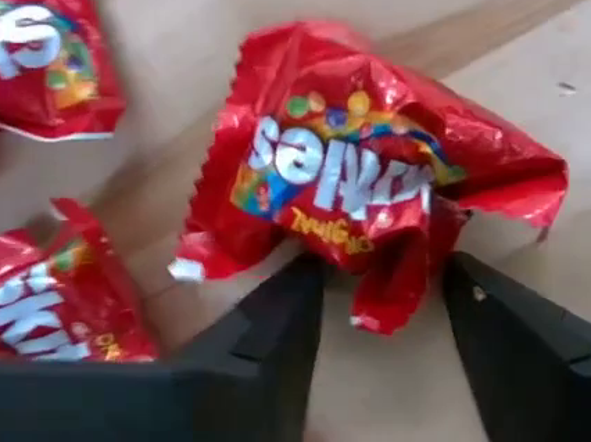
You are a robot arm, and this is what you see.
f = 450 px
Query: Estimate how far the red packet at pixel <358, 157> sits to the left or right of the gripper tips. Round it.
Result: 1cm left
Query: Looking through the gripper camera, what's the vertical distance between the gripper's aim line and the red packet at pixel <358, 157>? Round it.
Result: 4cm up
Query: Quick one: depth of the red packet at pixel <358, 157>? Round it.
Result: 8cm
